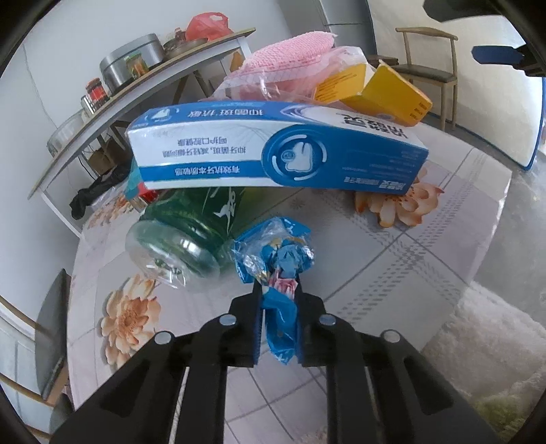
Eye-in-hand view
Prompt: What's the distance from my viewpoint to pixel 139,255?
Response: approximately 11.9 centimeters

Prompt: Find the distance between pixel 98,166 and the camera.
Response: approximately 112.5 centimeters

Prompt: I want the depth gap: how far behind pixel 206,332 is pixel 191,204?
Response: approximately 5.2 centimeters

